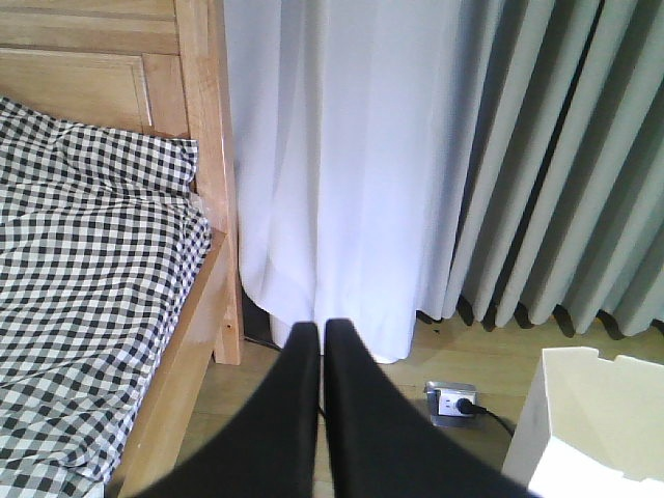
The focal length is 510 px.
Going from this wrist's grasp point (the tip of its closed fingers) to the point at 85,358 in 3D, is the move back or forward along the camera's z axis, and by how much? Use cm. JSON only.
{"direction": "forward", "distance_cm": 48.5}

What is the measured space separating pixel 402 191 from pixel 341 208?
0.128 meters

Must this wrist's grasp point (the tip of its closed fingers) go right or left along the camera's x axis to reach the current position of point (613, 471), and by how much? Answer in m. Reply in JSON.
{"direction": "right", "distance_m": 0.330}

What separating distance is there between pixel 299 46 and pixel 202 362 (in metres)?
0.605

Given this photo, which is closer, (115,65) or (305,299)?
(115,65)

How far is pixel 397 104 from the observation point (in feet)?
3.181

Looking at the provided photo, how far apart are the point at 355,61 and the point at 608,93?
564mm

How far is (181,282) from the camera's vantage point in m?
0.803

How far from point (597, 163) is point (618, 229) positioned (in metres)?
0.198

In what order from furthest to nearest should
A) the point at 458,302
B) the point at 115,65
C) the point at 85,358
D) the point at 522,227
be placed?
the point at 458,302, the point at 522,227, the point at 115,65, the point at 85,358

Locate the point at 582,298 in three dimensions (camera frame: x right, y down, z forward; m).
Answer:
(0.688, 0.188, 1.358)

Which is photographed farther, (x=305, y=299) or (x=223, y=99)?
(x=305, y=299)

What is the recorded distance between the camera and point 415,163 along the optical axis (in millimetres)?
1020

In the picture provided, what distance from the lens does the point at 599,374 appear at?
74.4cm

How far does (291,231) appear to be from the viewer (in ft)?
3.587

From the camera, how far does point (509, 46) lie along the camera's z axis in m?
1.004

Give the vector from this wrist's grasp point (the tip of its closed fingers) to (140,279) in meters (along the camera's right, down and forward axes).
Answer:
(-0.254, 0.044, 0.604)

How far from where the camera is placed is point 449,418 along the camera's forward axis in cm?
118.6

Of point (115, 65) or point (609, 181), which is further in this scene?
point (609, 181)

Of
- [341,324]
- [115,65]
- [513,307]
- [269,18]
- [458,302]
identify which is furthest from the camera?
[458,302]

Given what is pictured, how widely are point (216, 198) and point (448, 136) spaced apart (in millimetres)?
495

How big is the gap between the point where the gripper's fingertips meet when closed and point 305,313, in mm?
1047

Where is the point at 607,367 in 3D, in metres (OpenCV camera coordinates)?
(0.409, 0.201, 0.738)

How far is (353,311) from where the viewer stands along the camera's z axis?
3.870 feet

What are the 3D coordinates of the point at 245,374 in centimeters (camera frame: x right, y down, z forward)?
(-18.5, 36.1, 125.9)

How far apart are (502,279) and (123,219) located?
3.167 ft

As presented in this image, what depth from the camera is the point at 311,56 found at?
0.916m
